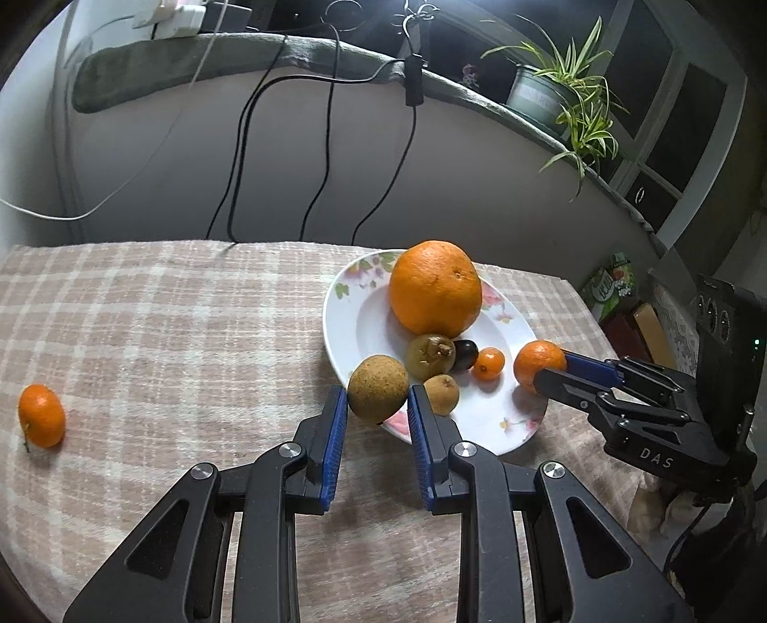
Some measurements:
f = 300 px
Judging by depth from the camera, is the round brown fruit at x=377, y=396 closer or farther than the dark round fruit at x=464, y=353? closer
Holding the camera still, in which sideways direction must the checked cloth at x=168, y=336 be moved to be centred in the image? right
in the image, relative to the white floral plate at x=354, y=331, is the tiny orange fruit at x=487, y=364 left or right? right
